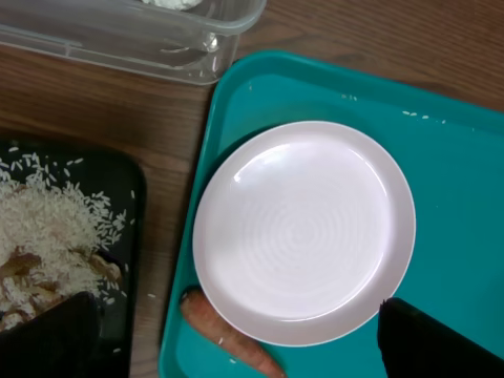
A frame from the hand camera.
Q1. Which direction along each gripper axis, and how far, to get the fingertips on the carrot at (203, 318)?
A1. Left: 2.9 cm / down: 13.5 cm / forward: 12.3 cm

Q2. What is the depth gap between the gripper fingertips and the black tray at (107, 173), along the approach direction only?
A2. Around 16.6 cm

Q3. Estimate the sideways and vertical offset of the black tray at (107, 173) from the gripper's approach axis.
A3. Left: 10.1 cm / down: 3.1 cm

